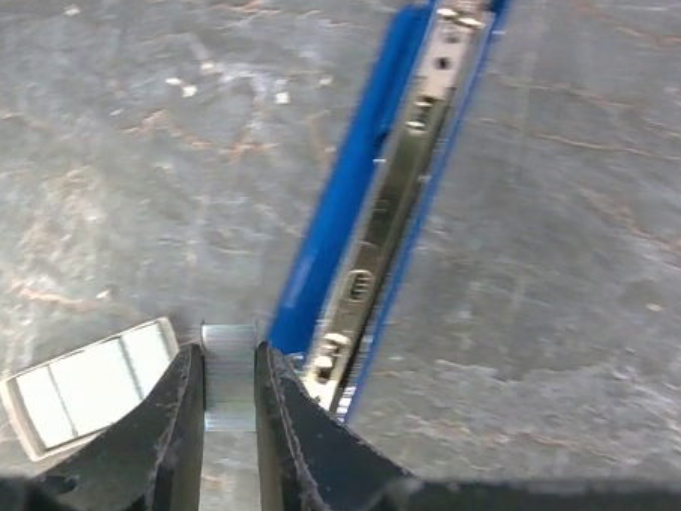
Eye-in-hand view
From the lens, pixel (617, 0) is about 0.238m away.
From the lens, pixel (181, 187) is about 0.216m away.
The z-distance from the camera to pixel (612, 233) is 0.240m.
Between pixel (496, 340) and pixel (229, 350), the one closer to the camera is pixel (229, 350).
Pixel (193, 211) is at a depth of 0.217m.
The estimated distance from pixel (496, 340) to pixel (193, 211) is 0.114m.
